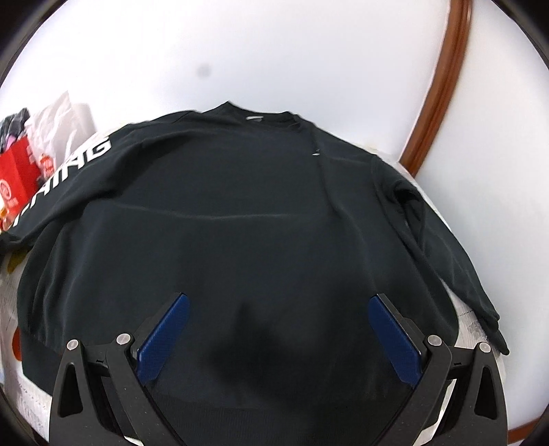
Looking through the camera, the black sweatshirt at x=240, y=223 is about 21.6 cm away.
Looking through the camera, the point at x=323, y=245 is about 21.6 cm away.
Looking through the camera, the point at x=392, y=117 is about 55.6 cm away.
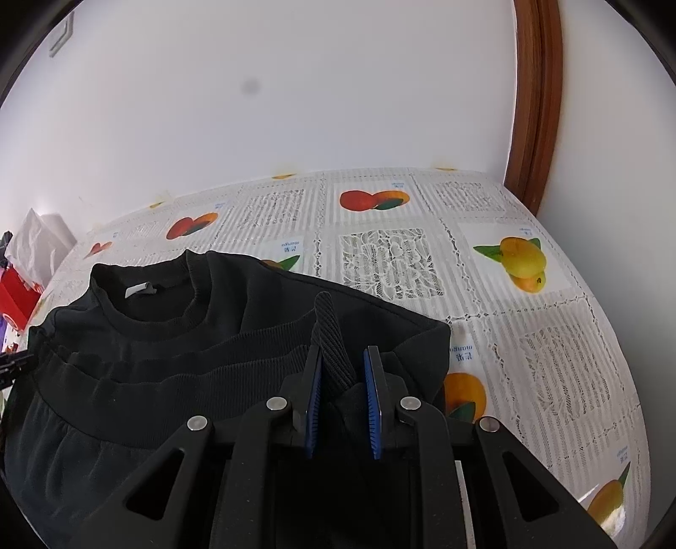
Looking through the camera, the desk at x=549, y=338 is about 15.1 cm away.
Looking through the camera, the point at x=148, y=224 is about 33.4 cm away.
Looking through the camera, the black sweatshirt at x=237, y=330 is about 16.5 cm away.
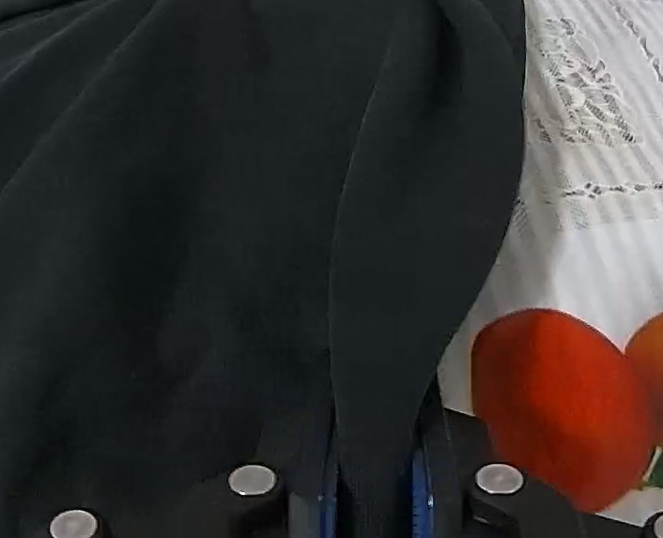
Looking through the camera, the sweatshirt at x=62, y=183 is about 14.2 cm away.
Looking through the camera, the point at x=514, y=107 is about 14.4 cm away.
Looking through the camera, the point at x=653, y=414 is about 11.6 cm away.
